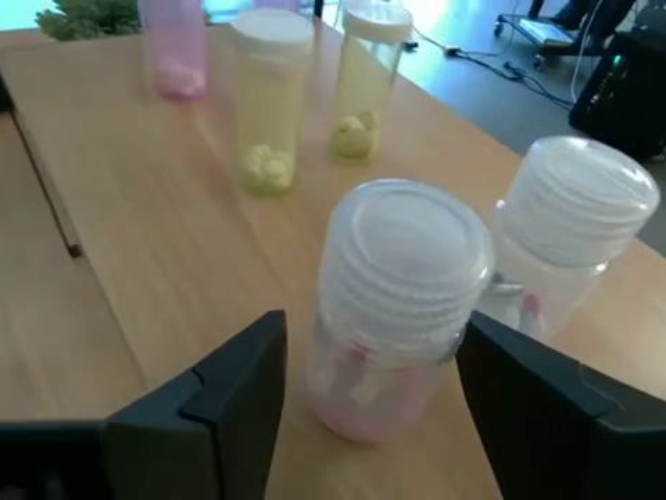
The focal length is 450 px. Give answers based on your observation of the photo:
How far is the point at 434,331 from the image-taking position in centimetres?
8.7

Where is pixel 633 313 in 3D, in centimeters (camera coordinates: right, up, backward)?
(10.9, -2.3, -16.0)

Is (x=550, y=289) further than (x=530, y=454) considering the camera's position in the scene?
Yes

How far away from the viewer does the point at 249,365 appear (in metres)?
0.074

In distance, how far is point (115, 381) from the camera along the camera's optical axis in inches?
10.41

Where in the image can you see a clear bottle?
[569,222]

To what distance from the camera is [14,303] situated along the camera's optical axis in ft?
0.949

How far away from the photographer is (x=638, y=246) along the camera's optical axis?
7.40 inches

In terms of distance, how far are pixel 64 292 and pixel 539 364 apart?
1.025 ft

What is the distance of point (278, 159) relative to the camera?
0.170 metres

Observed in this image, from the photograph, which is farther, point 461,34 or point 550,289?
point 461,34

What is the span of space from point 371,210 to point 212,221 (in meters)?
0.091

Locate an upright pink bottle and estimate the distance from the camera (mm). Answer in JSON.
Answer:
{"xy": [403, 306], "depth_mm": 83}

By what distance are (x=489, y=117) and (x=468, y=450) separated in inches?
97.87

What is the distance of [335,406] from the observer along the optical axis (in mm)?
110

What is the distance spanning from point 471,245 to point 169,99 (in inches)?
7.11

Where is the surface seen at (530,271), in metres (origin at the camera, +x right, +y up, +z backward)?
(0.054, -0.006, -0.123)

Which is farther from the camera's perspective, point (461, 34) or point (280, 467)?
point (461, 34)

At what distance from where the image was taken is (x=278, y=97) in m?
0.148
